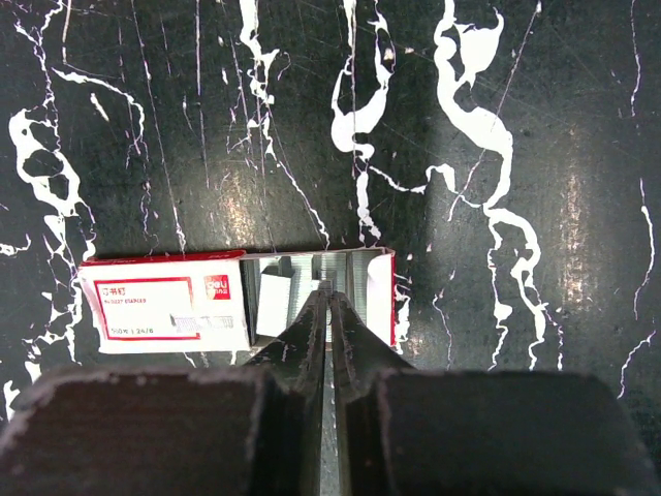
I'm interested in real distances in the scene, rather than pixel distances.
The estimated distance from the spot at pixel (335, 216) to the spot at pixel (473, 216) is 53 millimetres.
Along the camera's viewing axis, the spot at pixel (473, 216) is 153 millimetres out.
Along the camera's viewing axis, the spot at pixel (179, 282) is 159 millimetres out.
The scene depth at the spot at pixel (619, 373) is 162 millimetres.
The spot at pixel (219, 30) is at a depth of 145 millimetres.
